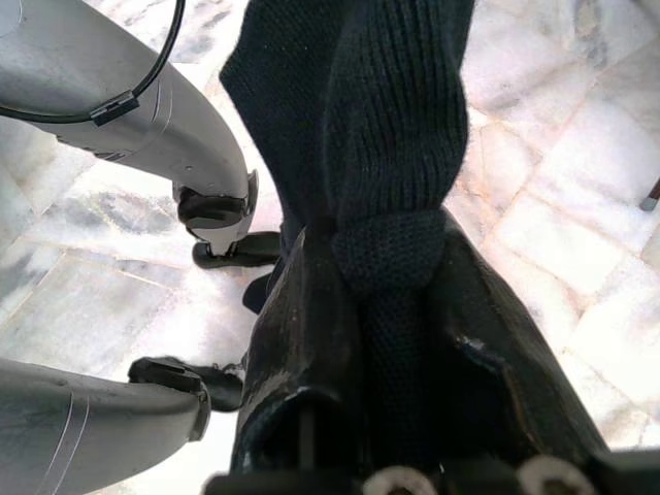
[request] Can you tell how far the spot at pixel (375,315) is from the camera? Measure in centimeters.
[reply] ~6.3 centimeters
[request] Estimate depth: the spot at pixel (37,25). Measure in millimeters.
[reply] ~241 millimeters
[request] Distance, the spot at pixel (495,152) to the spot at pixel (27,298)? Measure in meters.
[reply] ~1.023 meters
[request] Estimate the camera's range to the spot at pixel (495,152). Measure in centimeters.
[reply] ~93.8 centimeters
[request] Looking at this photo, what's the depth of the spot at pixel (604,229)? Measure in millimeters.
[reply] ~894 millimeters
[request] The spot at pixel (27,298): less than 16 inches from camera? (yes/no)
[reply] no
